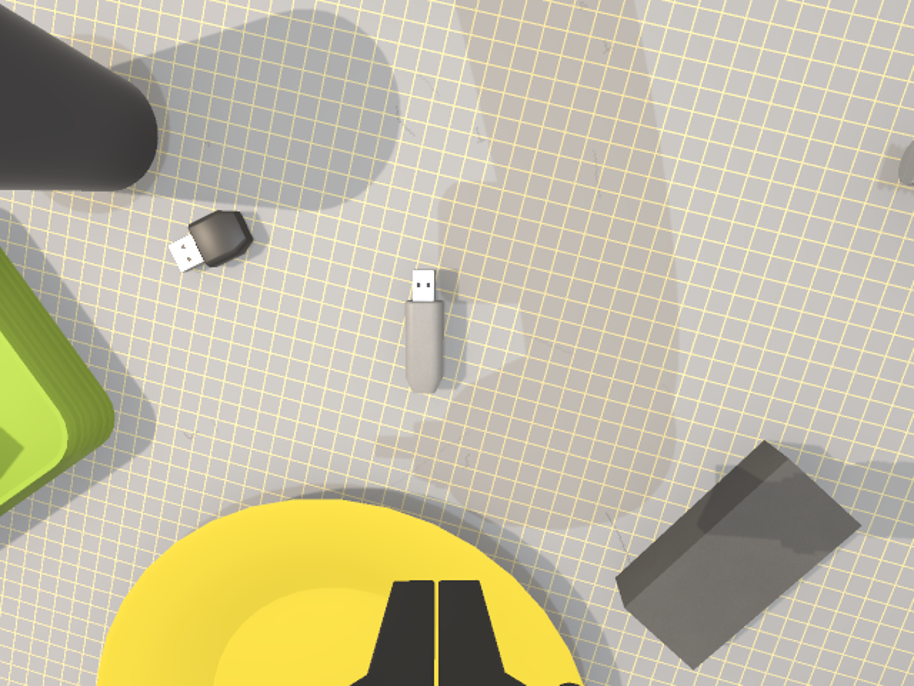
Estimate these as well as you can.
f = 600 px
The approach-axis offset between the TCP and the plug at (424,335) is 97 millimeters.
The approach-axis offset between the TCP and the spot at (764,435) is 96 millimeters.
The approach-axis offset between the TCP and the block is 80 millimeters.
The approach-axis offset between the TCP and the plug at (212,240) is 109 millimeters.
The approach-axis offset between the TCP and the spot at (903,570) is 93 millimeters.
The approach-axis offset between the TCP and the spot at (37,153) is 59 millimeters.
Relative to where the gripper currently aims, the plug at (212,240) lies 87 millimeters to the left and 95 millimeters up.
